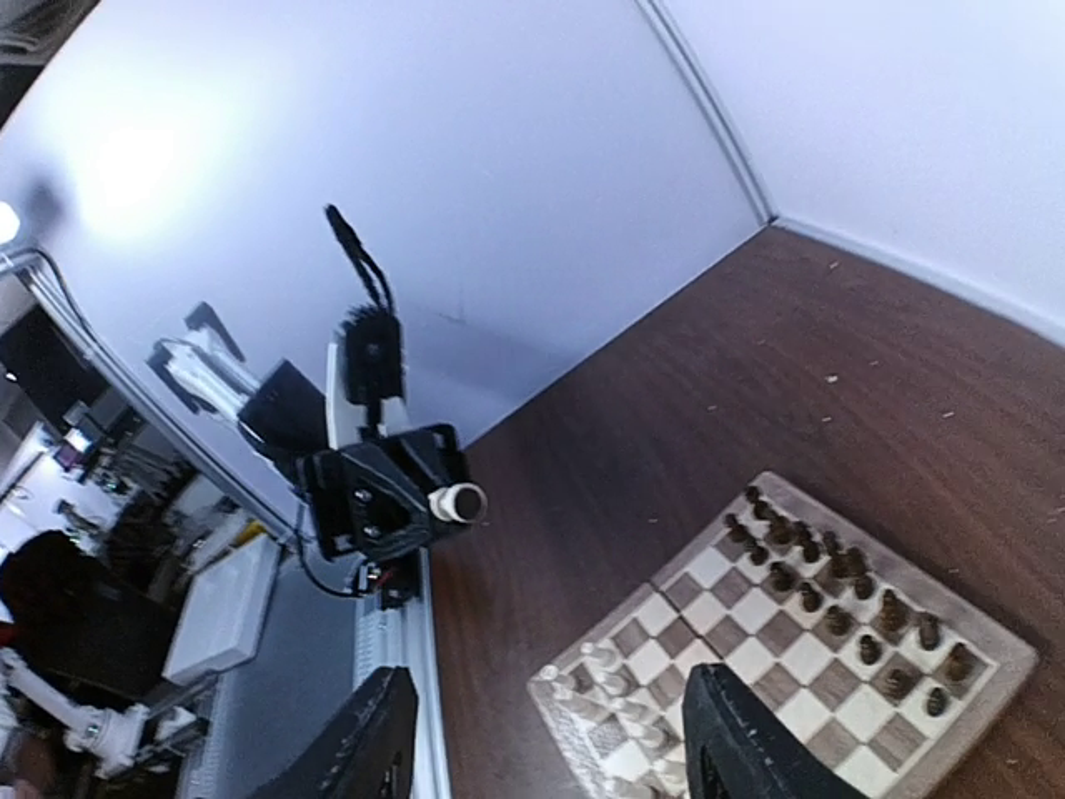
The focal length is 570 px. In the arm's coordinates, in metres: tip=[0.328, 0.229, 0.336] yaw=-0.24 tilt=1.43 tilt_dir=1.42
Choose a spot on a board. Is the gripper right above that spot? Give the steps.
Board: pixel (782, 666)
Spot straight below the gripper: below the picture
Gap right in the picture ≈ 0.013 m
Gap up in the picture ≈ 0.132 m
Picture right, in the arm's axes = (cos(yaw), sin(yaw)) = (cos(-0.24), sin(-0.24)) = (0.971, -0.238)
Picture up, in the arm's axes = (-sin(yaw), cos(yaw)) = (0.238, 0.971)
Move = gap right × picture right + gap up × picture up = 0.013 × (0.971, -0.238) + 0.132 × (0.238, 0.971) = (0.044, 0.125) m
New position = tip + move = (0.328, 0.229) + (0.044, 0.125) = (0.372, 0.354) m
Length of the move = √(0.044² + 0.125²) = 0.133 m
Lined up (within 0.02 m)? 0.133 ≥ 0.02, so no
